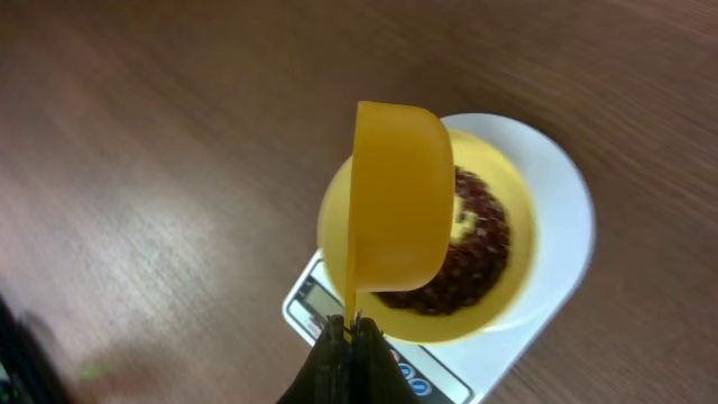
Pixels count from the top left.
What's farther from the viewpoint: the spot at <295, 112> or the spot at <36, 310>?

the spot at <36, 310>

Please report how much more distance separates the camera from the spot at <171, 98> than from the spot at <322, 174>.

approximately 75 mm

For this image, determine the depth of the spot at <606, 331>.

approximately 233 mm

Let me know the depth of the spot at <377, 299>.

approximately 223 mm

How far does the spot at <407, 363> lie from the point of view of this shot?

approximately 252 mm

